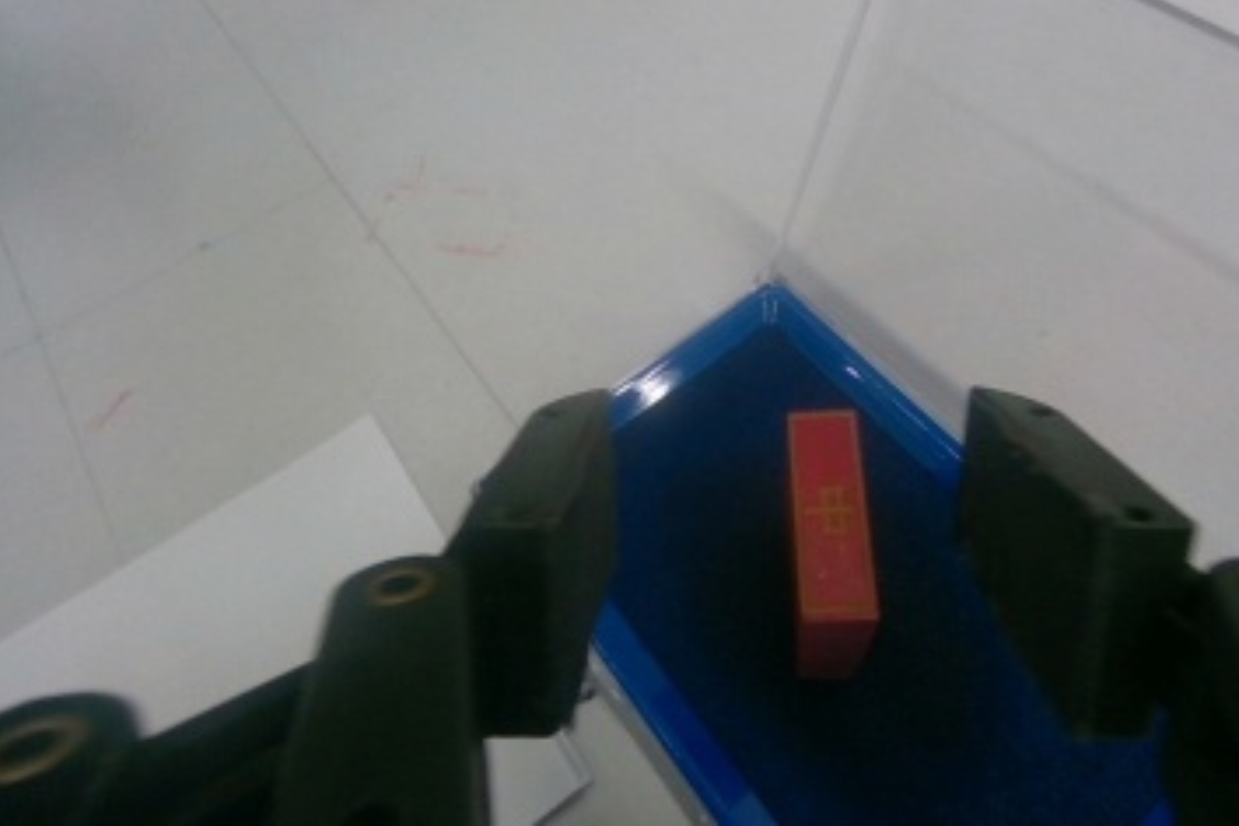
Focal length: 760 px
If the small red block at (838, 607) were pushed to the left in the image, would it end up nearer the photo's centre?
yes
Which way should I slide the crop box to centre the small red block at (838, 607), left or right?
right
